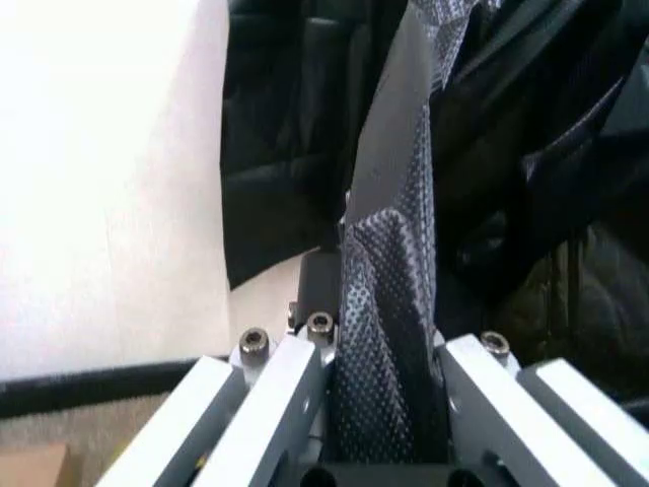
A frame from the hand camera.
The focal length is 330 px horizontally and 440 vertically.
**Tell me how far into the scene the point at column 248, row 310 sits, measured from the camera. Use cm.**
54.3 cm

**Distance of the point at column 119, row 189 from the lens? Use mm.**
388 mm

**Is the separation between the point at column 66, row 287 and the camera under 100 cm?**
Yes

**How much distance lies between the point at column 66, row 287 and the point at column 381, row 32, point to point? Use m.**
0.461 m

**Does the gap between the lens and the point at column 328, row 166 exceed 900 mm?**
No

